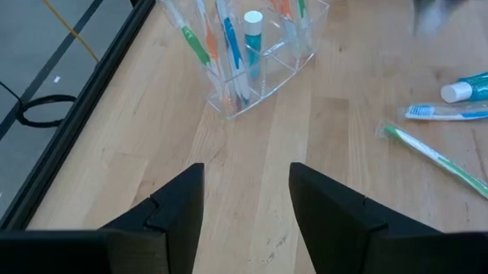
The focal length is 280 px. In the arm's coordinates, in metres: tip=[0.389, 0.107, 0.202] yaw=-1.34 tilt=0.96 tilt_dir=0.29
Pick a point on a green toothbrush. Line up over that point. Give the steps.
Green toothbrush: pixel (392, 130)
Where the gripper would land: (250, 258)
Offset right in the picture: about 0.178 m
Offset up in the picture: about 0.134 m
Picture right, in the arm's axes = (cos(yaw), sin(yaw)) = (cos(-1.34), sin(-1.34)) = (0.229, -0.973)
Picture up, in the arm's axes = (-sin(yaw), cos(yaw)) = (0.973, 0.229)
Move = offset right * picture right + offset up * picture up = 0.178 * (0.229, -0.973) + 0.134 * (0.973, 0.229) = (0.171, -0.143) m
New position = tip + move = (0.389, 0.107) + (0.171, -0.143) = (0.560, -0.036) m
Length of the move = sqrt(0.171^2 + (-0.143)^2) = 0.223 m
Lined up already (within 0.02 m)? 0.223 >= 0.02, so no
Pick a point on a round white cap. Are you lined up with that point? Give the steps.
Round white cap: pixel (457, 92)
Where the gripper would land: (250, 258)
Offset right in the picture: about 0.260 m
Offset up in the picture: about 0.173 m
Picture right, in the arm's axes = (cos(yaw), sin(yaw)) = (cos(-1.34), sin(-1.34)) = (0.229, -0.973)
Picture up, in the arm's axes = (-sin(yaw), cos(yaw)) = (0.973, 0.229)
Move = offset right * picture right + offset up * picture up = 0.260 * (0.229, -0.973) + 0.173 * (0.973, 0.229) = (0.228, -0.213) m
New position = tip + move = (0.389, 0.107) + (0.228, -0.213) = (0.617, -0.106) m
Length of the move = sqrt(0.228^2 + (-0.213)^2) = 0.312 m
Lined up (within 0.02 m)? 0.312 >= 0.02, so no
